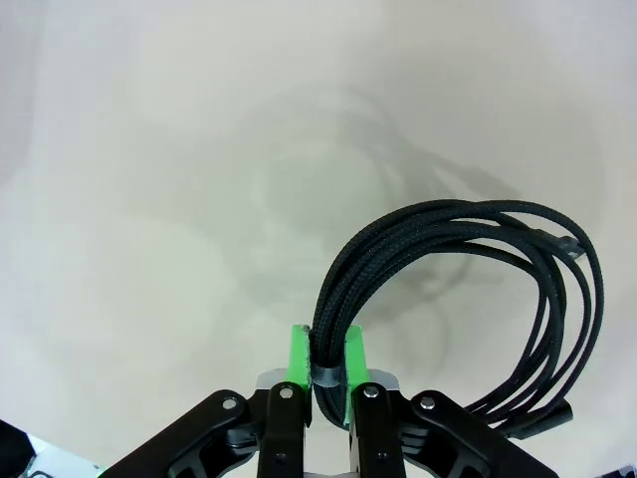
The camera sees point <581, 116> at a depth of 18.9 centimetres.
The camera sees point <41, 175> at a depth of 21.0 centimetres.
The camera sees point <320, 118> at a depth of 19.8 centimetres.
The camera sees point <332, 157> at a depth of 20.5 centimetres.
